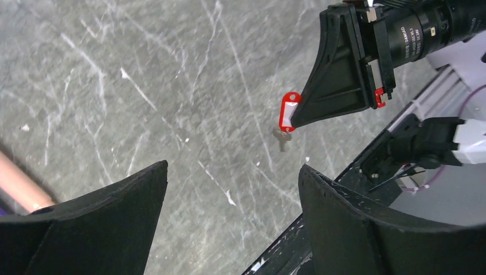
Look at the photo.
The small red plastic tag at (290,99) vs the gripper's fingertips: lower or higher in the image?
Higher.
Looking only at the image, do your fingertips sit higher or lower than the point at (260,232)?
Higher.
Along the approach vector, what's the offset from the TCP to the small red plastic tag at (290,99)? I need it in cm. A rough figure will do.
13
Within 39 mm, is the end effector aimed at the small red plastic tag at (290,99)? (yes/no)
No.
